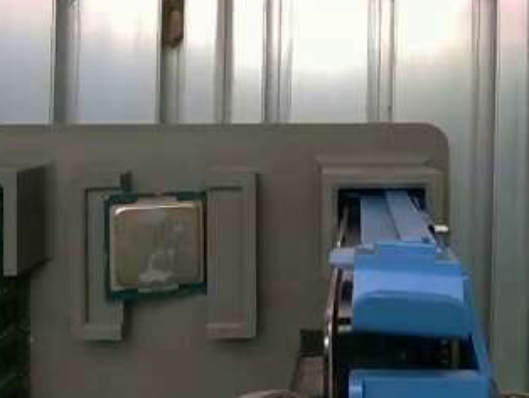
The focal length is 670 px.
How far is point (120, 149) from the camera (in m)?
0.245
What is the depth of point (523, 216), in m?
0.260
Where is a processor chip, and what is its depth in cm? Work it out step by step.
Pixel: (154, 231)
Edges: (154, 196), (154, 292)
Span in the image = 292 − 196 = 96 px
Real span ≈ 3.4 cm
Depth = focal length × real span ÷ span in the image = 670 × 3.4 ÷ 96 = 23.7 cm
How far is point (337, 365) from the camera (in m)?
0.112
